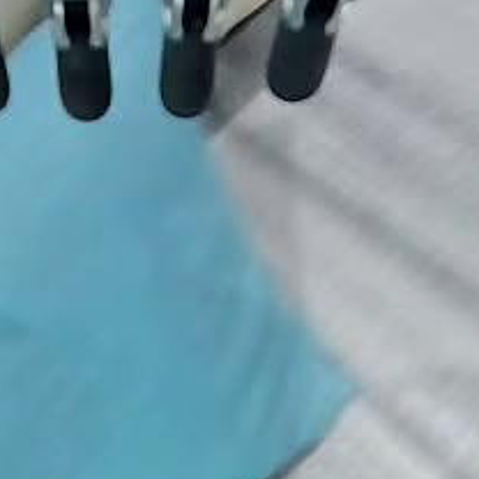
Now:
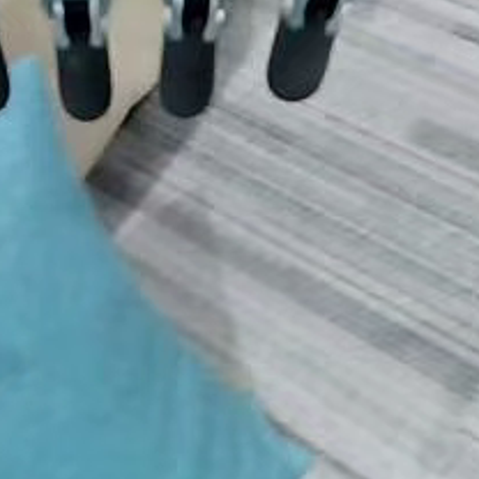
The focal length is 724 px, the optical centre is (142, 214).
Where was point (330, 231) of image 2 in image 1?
[411, 176]
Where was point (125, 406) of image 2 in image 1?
[193, 287]
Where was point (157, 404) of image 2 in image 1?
[222, 292]
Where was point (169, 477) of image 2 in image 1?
[223, 364]
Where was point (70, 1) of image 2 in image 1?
on the gripper
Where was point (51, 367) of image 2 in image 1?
[130, 233]
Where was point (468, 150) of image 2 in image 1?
out of view
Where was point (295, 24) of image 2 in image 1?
on the gripper
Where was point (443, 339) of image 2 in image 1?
out of view
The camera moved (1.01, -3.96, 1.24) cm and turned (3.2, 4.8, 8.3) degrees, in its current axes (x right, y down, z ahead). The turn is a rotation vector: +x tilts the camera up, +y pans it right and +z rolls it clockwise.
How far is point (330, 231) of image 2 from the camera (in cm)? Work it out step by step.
Same point in image 1: (411, 176)
Lens distortion: small
With the camera's turn undone = (411, 176) rotated by (-3.2, -4.8, -8.3) degrees = (338, 184)
Parallax in y = 184 - 231 = -47 px
Pixels from centre = 184 - 214 = -30 px
Depth = (focal length × move down - pixels from centre × move ahead) / parallax = (724 × (-3.96) - (-30) × 1.24) / (-47) = (-2867.04 - (-37.2)) / (-47) = -2829.84 / (-47) = 60.2 cm
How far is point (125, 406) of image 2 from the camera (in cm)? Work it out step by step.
Same point in image 1: (193, 287)
Lens distortion: small
With the camera's turn undone = (193, 287) rotated by (-3.2, -4.8, -8.3) degrees = (146, 324)
Parallax in y = 324 - 406 = -82 px
Pixels from centre = 324 - 214 = 110 px
Depth = (focal length × move down - pixels from centre × move ahead) / parallax = (724 × (-3.96) - 110 × 1.24) / (-82) = (-2867.04 - 136.4) / (-82) = -3003.44 / (-82) = 36.6 cm
